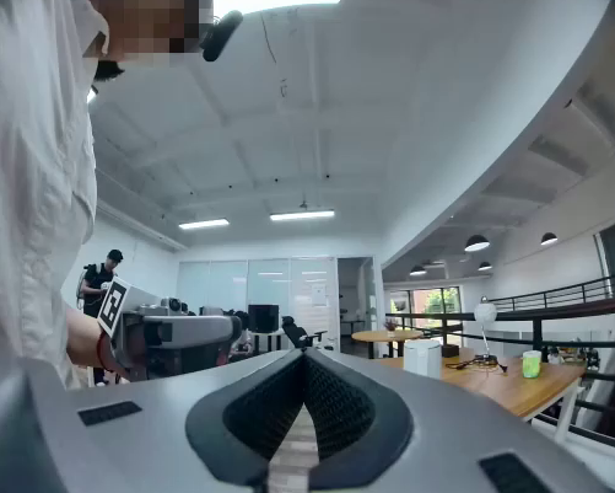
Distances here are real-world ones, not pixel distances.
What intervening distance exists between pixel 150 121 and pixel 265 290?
4123 mm

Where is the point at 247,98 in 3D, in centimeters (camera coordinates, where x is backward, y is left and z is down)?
(-217.6, 82.7, -208.5)

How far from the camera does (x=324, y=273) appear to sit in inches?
172.41

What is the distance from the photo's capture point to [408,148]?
2.60 metres

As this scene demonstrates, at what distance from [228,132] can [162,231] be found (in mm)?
3185

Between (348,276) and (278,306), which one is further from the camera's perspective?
(348,276)

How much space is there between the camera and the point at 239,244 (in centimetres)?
477.1

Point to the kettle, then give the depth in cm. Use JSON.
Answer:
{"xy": [424, 358], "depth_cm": 50.5}

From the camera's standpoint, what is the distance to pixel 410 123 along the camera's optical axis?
2364 millimetres

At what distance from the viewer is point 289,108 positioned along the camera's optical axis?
2.38 metres

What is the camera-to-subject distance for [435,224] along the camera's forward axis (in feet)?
7.45

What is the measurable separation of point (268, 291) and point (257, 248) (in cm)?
115.2

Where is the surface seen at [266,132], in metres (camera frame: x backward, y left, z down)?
(-2.743, 0.647, -1.866)

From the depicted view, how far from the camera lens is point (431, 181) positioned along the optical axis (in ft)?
6.97

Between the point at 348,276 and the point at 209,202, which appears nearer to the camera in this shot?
the point at 209,202

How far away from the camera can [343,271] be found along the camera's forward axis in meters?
5.87

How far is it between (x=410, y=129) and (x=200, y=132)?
3.33m

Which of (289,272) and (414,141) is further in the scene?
(289,272)
